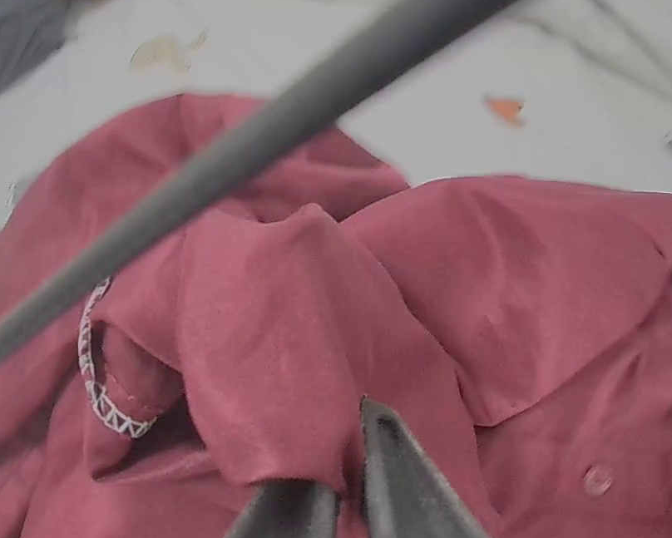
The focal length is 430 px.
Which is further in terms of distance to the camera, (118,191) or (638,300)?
(118,191)

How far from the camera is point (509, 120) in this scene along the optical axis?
10.92 inches

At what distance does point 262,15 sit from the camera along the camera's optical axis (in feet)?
1.253

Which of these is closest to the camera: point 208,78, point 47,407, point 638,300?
point 638,300

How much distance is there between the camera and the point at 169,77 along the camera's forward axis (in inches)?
13.57

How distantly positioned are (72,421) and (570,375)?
0.208 meters

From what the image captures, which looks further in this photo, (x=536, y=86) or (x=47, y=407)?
(x=536, y=86)

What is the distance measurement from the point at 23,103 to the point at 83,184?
25.7 cm

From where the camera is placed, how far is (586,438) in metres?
0.160

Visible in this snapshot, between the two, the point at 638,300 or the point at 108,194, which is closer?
the point at 638,300

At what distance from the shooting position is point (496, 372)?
0.159 meters

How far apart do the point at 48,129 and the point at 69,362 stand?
25.7 centimetres

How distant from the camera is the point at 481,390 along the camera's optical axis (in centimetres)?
16.1

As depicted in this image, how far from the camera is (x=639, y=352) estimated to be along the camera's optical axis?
0.551ft

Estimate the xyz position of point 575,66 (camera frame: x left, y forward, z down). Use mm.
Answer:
(-200, 300, -163)

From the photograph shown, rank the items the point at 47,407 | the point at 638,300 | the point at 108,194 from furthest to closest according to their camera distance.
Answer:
1. the point at 108,194
2. the point at 47,407
3. the point at 638,300

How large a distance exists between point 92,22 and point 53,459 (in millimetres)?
490

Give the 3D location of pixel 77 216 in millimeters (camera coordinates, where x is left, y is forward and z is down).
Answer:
(141, 215, -25)

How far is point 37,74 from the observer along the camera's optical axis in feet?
1.257

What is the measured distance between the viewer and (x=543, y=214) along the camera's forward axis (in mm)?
155

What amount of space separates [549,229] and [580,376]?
0.065 meters

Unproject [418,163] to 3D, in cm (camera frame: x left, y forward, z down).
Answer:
(-5.3, 26.6, -6.7)
